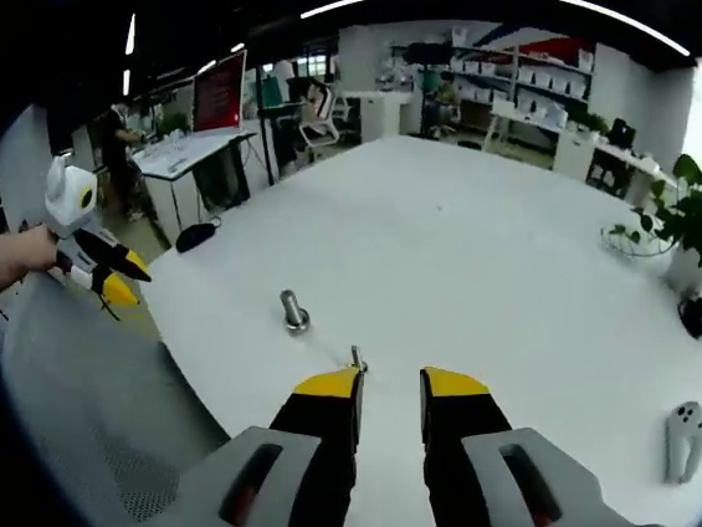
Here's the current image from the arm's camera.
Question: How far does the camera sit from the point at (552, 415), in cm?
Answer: roughly 20.7 cm

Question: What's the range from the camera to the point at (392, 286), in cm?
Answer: roughly 40.8 cm

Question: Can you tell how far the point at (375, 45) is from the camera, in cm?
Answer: roughly 441.8 cm

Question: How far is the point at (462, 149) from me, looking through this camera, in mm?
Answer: roughly 961 mm

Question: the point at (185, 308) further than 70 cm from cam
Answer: no

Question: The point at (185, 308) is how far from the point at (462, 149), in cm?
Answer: roughly 109.9 cm

